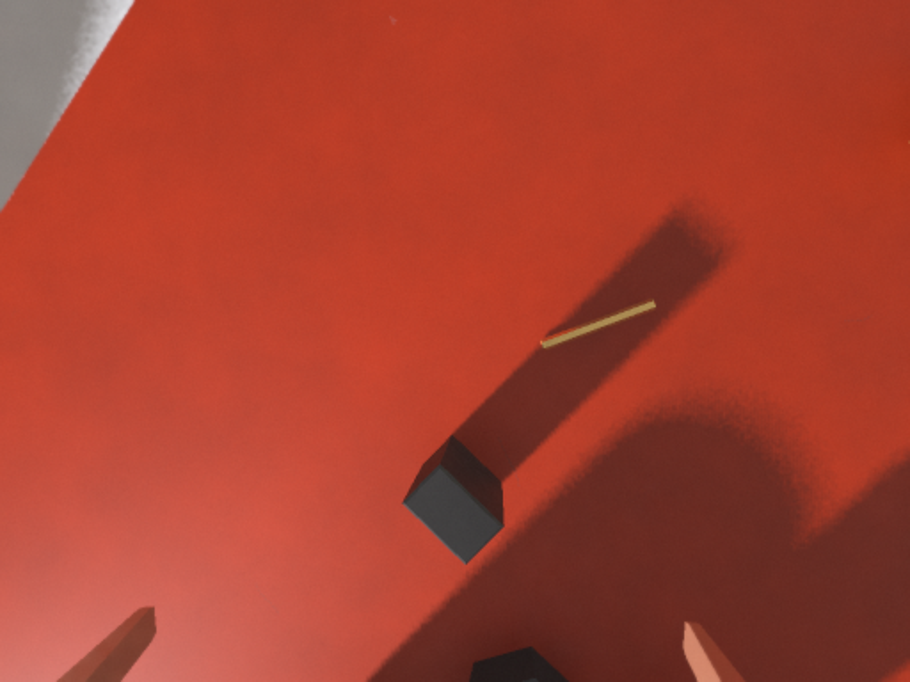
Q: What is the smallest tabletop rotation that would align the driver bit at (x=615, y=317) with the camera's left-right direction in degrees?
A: 21
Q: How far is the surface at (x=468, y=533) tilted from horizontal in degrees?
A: 0
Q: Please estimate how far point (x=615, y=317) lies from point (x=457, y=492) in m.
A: 0.087
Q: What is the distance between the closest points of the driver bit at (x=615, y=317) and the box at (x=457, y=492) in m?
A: 0.045
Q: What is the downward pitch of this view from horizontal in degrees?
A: 86
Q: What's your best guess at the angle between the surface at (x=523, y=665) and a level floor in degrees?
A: 90
